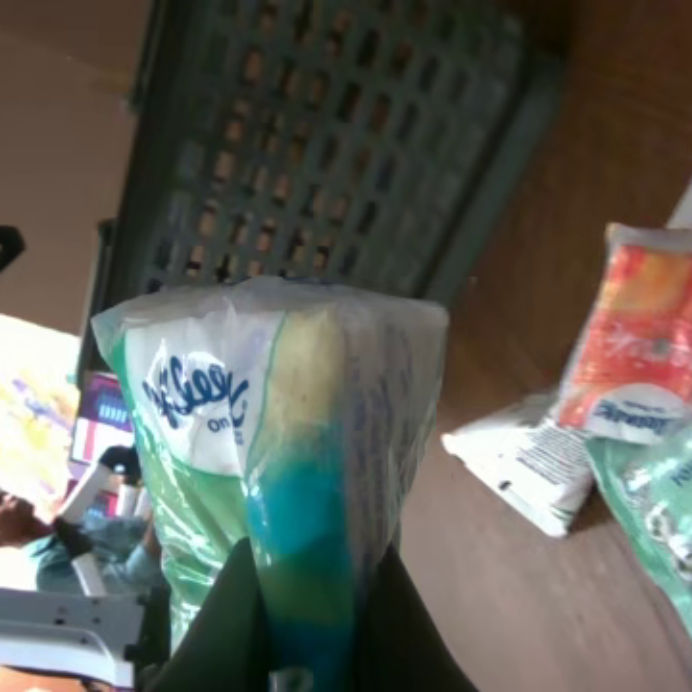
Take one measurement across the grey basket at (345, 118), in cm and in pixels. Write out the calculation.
True size ≈ 29.1 cm
Edges: (131, 156), (529, 156)
Size in pixels = 529 − 131 = 398 px
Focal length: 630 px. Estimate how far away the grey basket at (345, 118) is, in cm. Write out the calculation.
Distance from the camera = focal length × true size ÷ size in pixels = 630 × 29.1 ÷ 398 = 46.1 cm
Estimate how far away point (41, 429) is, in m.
2.68
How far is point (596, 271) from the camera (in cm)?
35.3
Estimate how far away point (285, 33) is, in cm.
40.4
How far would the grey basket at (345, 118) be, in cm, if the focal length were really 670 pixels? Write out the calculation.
Distance from the camera = focal length × true size ÷ size in pixels = 670 × 29.1 ÷ 398 = 49.0 cm
